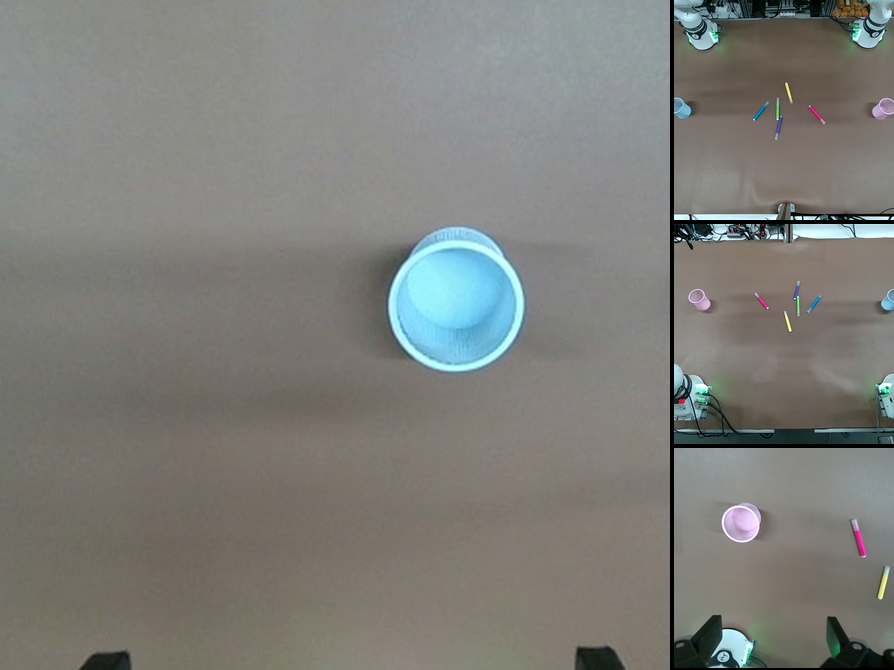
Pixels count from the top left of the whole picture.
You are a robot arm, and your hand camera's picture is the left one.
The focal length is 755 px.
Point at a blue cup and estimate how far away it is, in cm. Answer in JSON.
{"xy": [459, 299], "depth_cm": 59.4}
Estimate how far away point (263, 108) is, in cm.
55.9
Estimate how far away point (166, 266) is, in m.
0.601
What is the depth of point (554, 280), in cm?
59.2
